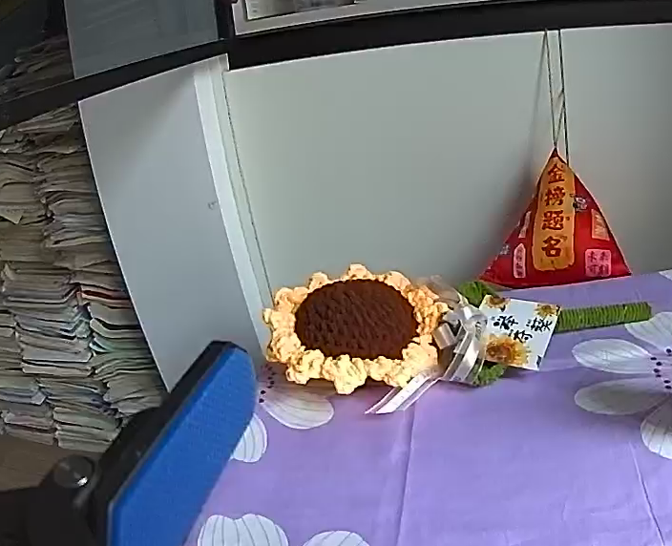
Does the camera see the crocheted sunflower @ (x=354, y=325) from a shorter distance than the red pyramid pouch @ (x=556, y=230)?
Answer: Yep
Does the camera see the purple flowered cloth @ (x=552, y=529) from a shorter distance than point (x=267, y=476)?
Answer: Yep
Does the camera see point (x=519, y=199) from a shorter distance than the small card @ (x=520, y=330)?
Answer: Nope
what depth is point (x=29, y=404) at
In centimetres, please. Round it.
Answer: Close to 139 centimetres.
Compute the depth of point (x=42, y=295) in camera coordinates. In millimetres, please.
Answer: Looks like 1204 millimetres.
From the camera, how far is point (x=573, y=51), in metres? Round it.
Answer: The camera is 0.76 metres from point (x=573, y=51).
